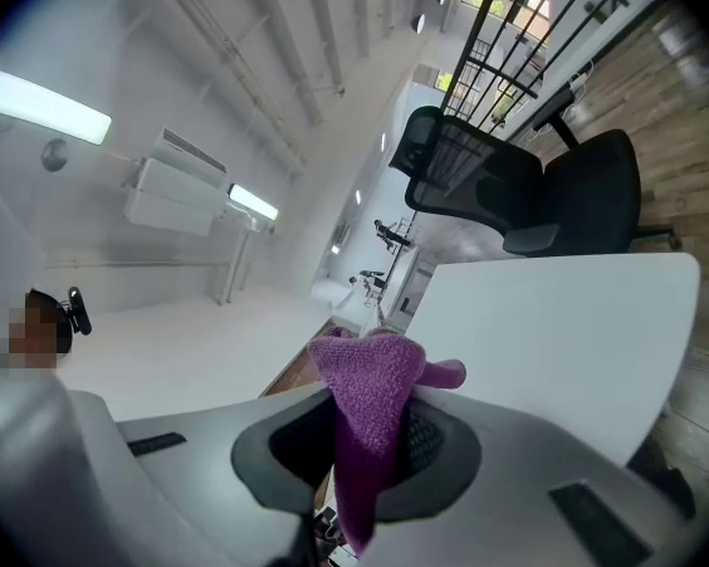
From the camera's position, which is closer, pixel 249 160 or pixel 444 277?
pixel 444 277

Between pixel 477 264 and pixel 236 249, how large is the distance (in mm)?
2689

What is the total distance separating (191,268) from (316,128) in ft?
12.892

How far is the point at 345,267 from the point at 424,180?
213.08 inches

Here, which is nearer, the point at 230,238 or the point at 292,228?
the point at 230,238

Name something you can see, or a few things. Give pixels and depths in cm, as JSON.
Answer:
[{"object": "cloth", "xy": [368, 395], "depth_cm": 7.4}]

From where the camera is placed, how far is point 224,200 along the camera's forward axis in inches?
69.06

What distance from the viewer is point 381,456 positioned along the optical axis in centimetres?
6.4

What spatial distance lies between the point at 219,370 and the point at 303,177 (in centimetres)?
395.2

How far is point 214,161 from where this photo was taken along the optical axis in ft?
4.745

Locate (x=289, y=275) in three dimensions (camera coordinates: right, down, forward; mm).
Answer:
(-1423, -167, 4055)

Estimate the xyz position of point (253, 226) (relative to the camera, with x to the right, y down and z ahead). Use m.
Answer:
(-1.406, -0.788, 2.412)

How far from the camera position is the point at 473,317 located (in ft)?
1.326

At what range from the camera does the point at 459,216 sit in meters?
0.727

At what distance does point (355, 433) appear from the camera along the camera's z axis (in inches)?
2.76

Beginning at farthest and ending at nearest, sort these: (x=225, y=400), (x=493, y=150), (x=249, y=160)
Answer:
(x=249, y=160) → (x=225, y=400) → (x=493, y=150)

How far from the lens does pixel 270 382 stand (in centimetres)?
153.4

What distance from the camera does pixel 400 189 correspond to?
5.342m
